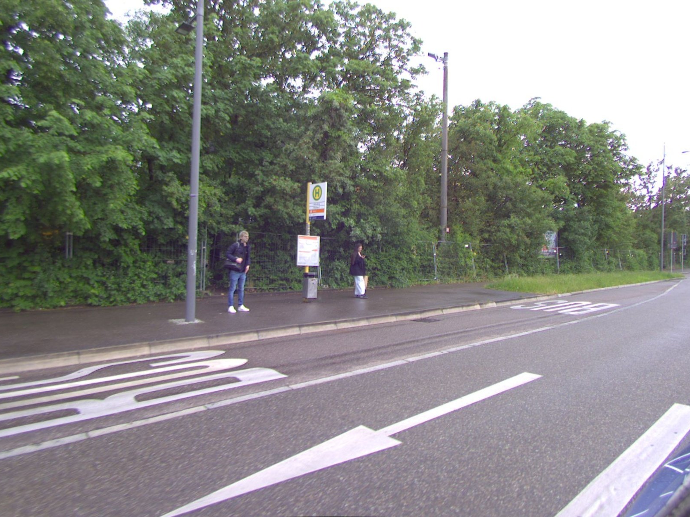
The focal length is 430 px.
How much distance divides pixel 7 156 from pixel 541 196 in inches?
1007

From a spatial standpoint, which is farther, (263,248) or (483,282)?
(483,282)

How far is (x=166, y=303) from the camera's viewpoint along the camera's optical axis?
1127cm

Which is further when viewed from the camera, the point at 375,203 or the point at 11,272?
the point at 375,203

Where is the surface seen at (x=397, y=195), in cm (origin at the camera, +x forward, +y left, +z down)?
(1856, -227, -262)

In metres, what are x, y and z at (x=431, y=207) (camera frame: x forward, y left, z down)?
(23.24, -4.65, -2.66)

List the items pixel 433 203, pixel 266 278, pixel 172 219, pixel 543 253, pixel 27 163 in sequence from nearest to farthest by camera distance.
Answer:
pixel 27 163 < pixel 172 219 < pixel 266 278 < pixel 433 203 < pixel 543 253

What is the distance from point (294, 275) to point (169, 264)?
176 inches

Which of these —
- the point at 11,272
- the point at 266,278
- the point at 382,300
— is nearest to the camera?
the point at 11,272

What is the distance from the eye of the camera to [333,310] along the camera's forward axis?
34.5 feet

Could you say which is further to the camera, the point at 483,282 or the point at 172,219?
the point at 483,282

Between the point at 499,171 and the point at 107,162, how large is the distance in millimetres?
23628

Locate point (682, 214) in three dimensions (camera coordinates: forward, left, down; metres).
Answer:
(49.90, -38.59, -4.87)

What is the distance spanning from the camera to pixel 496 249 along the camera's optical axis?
25.1 meters

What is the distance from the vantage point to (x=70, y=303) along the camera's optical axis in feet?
33.8

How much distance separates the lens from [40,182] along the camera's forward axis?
8.04 meters

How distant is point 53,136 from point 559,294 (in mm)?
17335

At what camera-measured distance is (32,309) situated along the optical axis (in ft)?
32.0

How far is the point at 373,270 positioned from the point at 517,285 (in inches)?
238

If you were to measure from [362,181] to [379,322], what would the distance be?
7.03 m

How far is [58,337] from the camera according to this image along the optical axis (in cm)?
688

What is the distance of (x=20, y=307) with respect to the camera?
9.54m

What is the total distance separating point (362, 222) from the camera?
16596 millimetres
